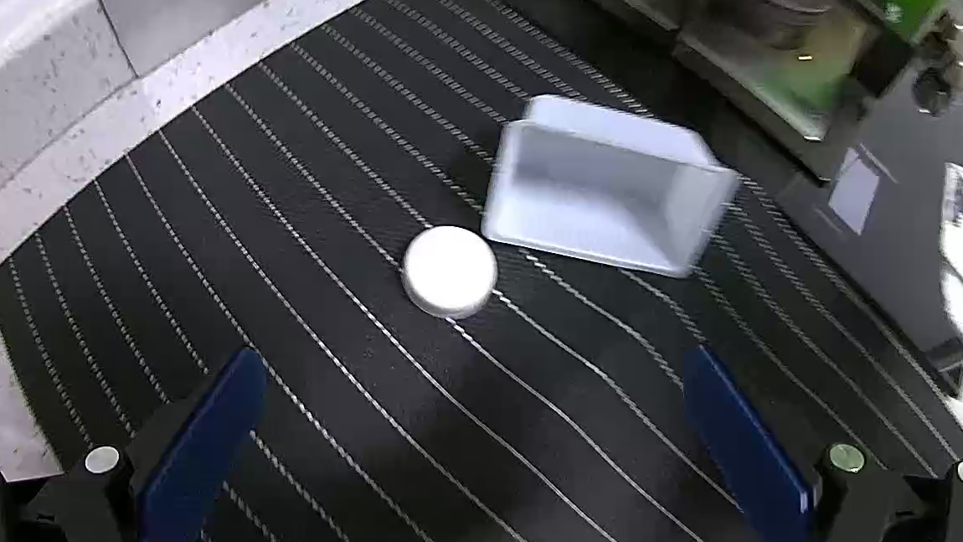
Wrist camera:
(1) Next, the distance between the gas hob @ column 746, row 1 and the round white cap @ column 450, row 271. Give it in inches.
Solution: 9.1
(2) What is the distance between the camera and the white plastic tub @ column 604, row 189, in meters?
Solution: 0.187
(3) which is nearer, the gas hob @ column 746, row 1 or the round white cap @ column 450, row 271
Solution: round white cap
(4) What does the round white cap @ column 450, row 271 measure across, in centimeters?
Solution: 3.3
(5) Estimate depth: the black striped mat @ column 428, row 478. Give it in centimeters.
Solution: 15.4
